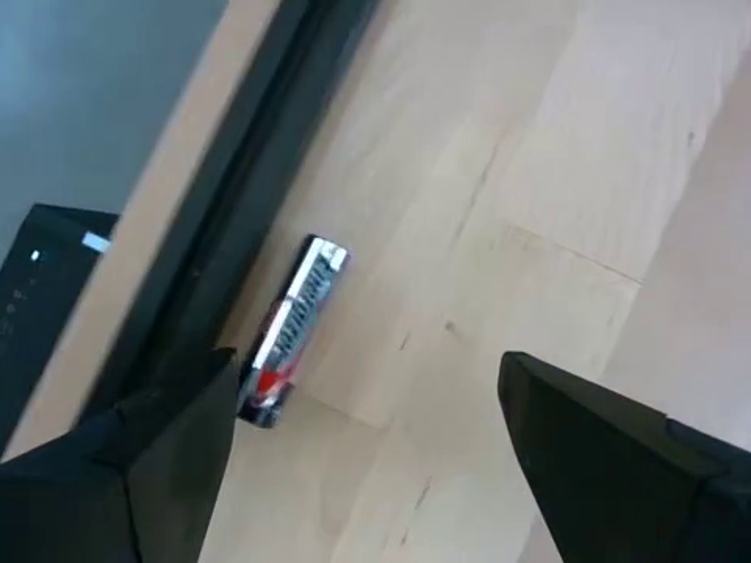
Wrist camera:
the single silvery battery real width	12 mm.
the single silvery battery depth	126 mm.
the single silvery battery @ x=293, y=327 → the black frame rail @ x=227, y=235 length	28 mm.
